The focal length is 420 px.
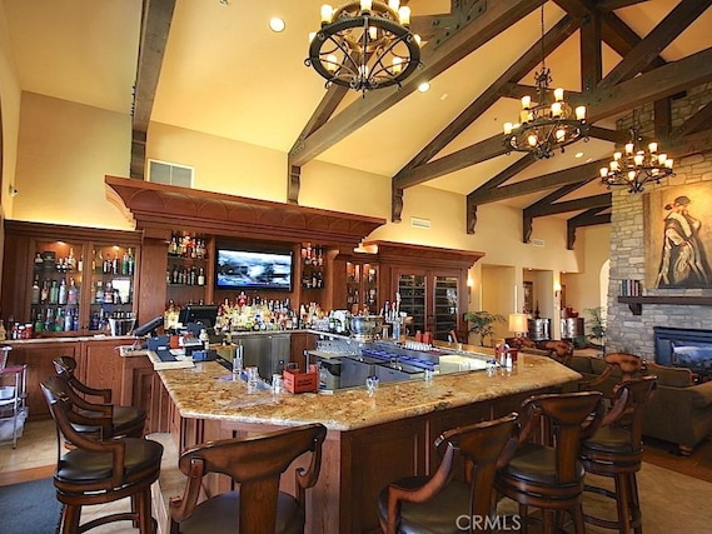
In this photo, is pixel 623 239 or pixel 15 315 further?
pixel 623 239

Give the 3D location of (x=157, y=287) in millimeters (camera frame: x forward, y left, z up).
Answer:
(5975, 2827, -285)

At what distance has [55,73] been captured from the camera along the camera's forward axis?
18.4 ft

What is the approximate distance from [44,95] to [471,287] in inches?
355

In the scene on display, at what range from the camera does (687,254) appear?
7138 mm

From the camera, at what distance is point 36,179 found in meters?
5.80

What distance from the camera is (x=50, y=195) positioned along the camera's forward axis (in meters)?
5.88

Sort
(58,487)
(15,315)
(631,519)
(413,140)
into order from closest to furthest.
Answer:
1. (58,487)
2. (631,519)
3. (15,315)
4. (413,140)

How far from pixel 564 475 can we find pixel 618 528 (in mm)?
859

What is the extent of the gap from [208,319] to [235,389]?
298 centimetres

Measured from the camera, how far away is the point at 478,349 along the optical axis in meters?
4.14

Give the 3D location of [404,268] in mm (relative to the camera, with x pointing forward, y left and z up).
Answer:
(8835, -1040, -27)

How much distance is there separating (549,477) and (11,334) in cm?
630

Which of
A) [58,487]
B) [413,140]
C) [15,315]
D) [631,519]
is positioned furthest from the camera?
[413,140]

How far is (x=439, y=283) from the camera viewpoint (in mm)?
9469

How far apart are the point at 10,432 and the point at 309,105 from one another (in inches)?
232

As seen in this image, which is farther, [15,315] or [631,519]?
[15,315]

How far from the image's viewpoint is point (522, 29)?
6426 millimetres

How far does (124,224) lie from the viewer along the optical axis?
20.7 feet

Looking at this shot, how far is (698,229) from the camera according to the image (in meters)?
7.03

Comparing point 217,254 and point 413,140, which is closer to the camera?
point 217,254

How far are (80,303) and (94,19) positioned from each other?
365 cm

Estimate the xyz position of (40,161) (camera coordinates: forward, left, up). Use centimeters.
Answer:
(584, 436, 145)
